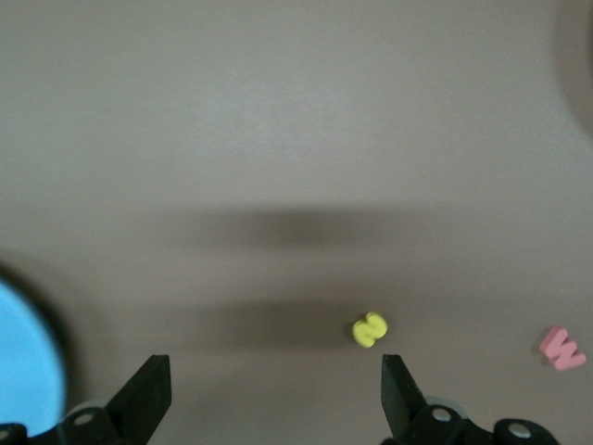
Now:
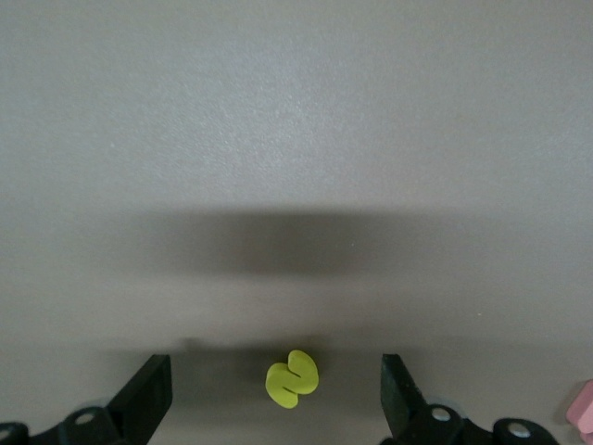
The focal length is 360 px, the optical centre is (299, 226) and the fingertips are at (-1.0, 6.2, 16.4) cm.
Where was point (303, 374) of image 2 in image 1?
[376, 326]
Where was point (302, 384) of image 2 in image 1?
[375, 332]
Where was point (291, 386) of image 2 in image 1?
[369, 333]
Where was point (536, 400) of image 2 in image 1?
[519, 340]
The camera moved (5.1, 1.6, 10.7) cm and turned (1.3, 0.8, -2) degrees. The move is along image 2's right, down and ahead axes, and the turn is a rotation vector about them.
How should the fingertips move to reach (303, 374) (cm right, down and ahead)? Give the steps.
In image 1: (376, 326)
Lens distortion: small
With the camera's turn undone = (376, 326) rotated by (-1.3, -0.8, 2) degrees = (368, 337)
Shift in x = 368 − 303 = 65 px
Pixels from centre = 368 − 299 = 69 px
Depth = (focal length × move right − pixels from centre × move ahead) ÷ shift = (360 × 5.1 − 69 × 10.7) ÷ 65 = (1836 − 738.3) ÷ 65 = 1097.7 ÷ 65 = 16.9 cm
Right of the camera = (x − centre x) × depth ÷ focal length = (303 − 299) × 16.9 ÷ 360 = 0.2 cm
Down from the camera = (y − centre y) × depth ÷ focal length = (374 − 226) × 16.9 ÷ 360 = 6.9 cm
From the fingertips = (right, down, depth) − fingertips = (0.2, 6.9, 16.9) − (-1.0, 6.2, 16.4) = (1.2, 0.7, 0.5) cm
Between the fingers? yes
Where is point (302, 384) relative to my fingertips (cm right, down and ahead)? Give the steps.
In image 1: (375, 332)
Lens distortion: small
With the camera's turn undone = (375, 332) rotated by (-1.3, -0.8, 2) degrees = (366, 343)
Shift in x = 366 − 302 = 64 px
Pixels from centre = 366 − 299 = 67 px
Depth = (focal length × move right − pixels from centre × move ahead) ÷ shift = (360 × 5.1 − 67 × 10.7) ÷ 64 = (1836 − 716.9) ÷ 64 = 1119.1 ÷ 64 = 17.5 cm
Right of the camera = (x − centre x) × depth ÷ focal length = (302 − 299) × 17.5 ÷ 360 = 0.1 cm
Down from the camera = (y − centre y) × depth ÷ focal length = (384 − 226) × 17.5 ÷ 360 = 7.7 cm
From the fingertips = (right, down, depth) − fingertips = (0.1, 7.7, 17.5) − (-1.0, 6.2, 16.4) = (1.1, 1.5, 1.1) cm
Between the fingers? maybe
